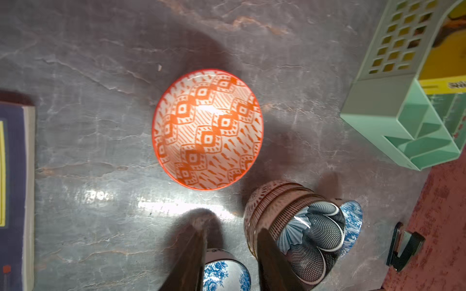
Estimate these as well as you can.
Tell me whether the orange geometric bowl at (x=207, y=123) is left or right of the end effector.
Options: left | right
left

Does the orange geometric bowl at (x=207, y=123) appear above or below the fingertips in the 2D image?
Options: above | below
above

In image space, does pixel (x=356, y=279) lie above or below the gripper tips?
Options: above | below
below

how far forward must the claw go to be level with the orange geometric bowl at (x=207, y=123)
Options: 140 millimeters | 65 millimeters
140 millimeters

